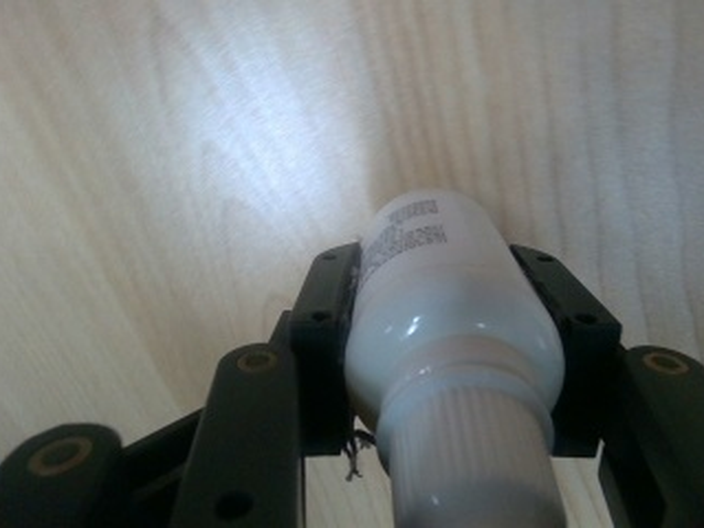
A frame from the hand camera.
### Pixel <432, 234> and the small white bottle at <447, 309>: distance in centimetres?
1.9 centimetres.

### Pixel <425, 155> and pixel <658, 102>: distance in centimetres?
5.6 centimetres.

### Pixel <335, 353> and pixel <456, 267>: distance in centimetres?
2.4 centimetres.

